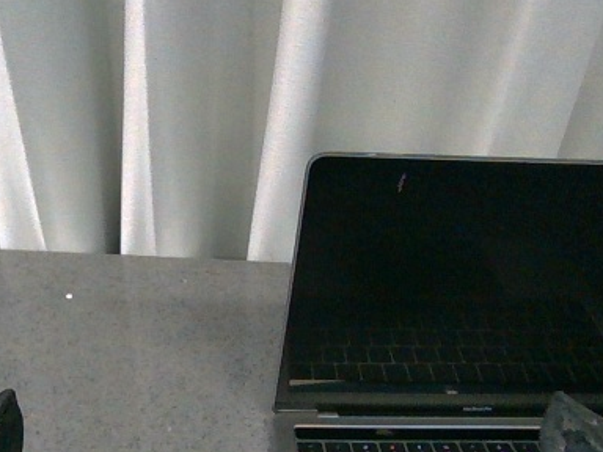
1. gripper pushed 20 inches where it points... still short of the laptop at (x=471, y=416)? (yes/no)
no
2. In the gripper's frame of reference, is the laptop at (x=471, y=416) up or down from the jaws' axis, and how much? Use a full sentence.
The up/down offset of the laptop at (x=471, y=416) from the tool axis, in the end effector's frame, is 9.9 inches down.
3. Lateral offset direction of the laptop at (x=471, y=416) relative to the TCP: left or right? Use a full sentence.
Measured against the claw, the laptop at (x=471, y=416) lies right.
